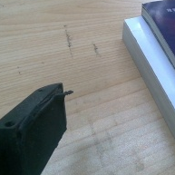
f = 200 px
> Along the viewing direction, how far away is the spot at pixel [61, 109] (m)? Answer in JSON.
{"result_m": 0.094}
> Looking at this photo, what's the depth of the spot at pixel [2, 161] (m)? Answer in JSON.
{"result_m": 0.068}
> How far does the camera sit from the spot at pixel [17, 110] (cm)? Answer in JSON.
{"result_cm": 7.6}
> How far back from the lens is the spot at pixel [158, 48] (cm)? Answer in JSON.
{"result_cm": 13.9}
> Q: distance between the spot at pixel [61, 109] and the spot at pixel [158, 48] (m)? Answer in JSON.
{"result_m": 0.087}
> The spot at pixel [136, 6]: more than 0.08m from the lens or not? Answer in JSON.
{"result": true}
